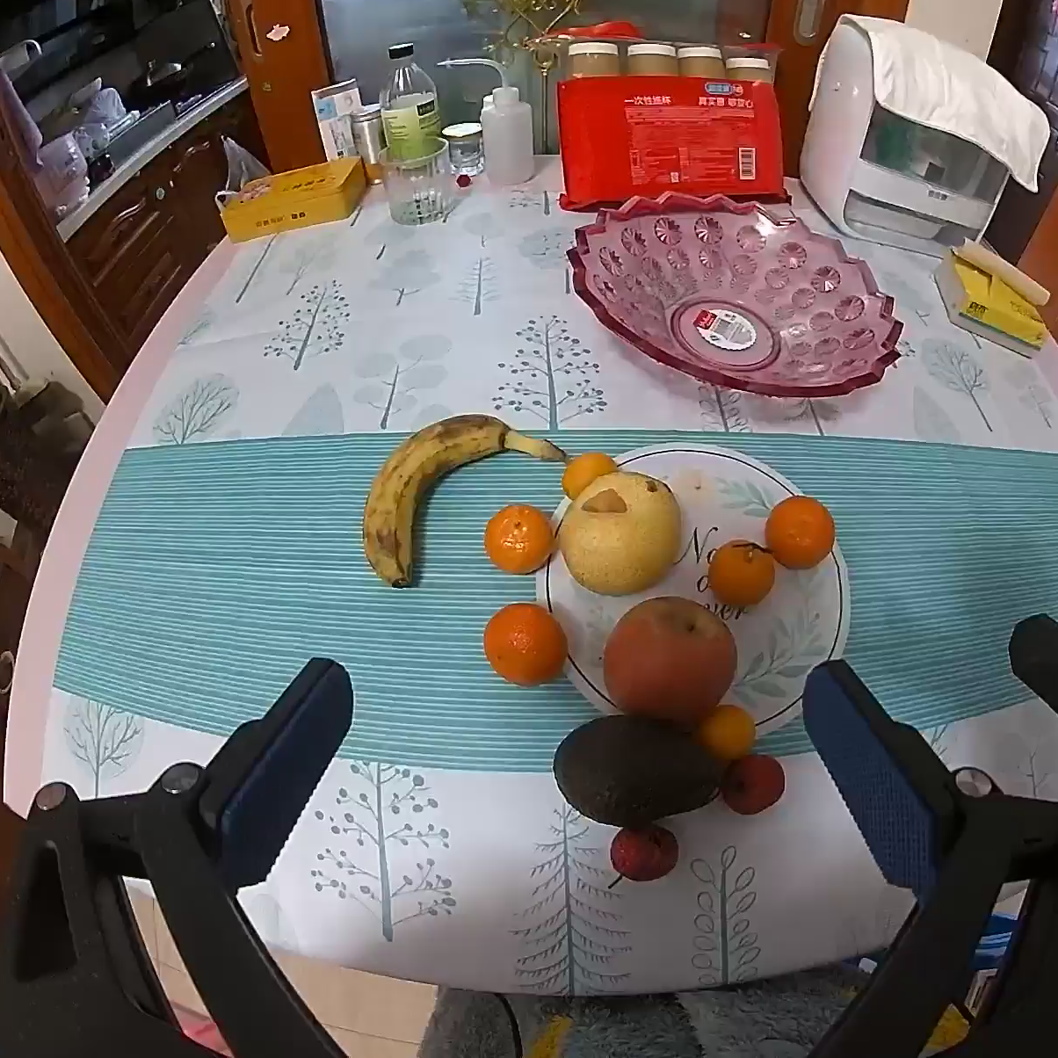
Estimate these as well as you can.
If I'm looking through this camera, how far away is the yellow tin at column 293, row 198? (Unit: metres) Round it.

The depth is 0.52 m.

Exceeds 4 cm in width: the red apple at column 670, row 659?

Yes.

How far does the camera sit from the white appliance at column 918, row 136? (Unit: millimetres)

It's about 417 mm away.

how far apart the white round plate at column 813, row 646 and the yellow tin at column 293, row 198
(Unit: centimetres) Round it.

approx 72 cm

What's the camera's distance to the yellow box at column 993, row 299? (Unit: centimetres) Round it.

44 cm or so.

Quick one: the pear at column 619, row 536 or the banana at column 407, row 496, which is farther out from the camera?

I think the banana.

